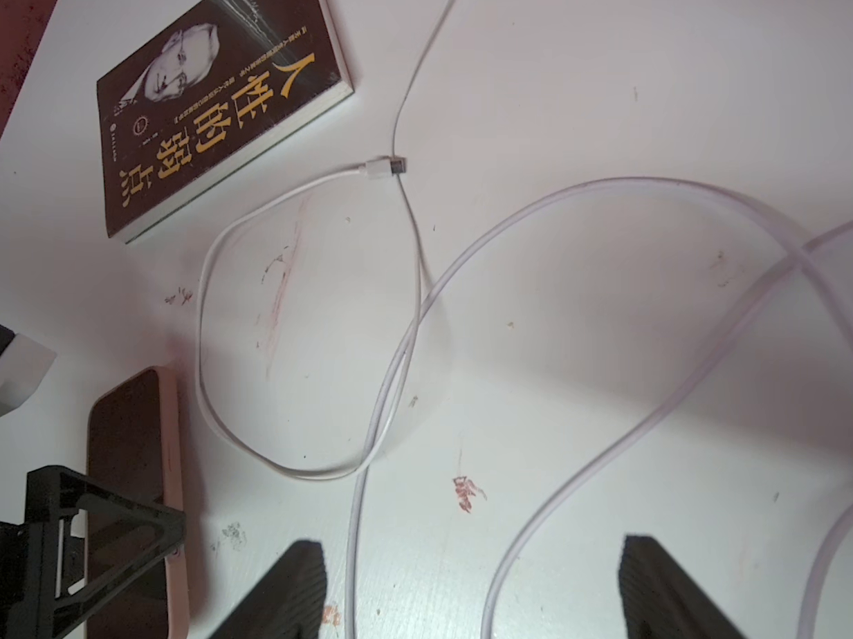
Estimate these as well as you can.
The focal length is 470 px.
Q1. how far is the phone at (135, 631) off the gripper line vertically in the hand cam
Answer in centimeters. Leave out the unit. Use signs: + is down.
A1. +16.5

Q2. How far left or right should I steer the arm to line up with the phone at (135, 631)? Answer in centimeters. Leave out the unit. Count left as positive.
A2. +17.5

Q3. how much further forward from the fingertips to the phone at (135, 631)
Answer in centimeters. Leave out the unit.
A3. 8.3

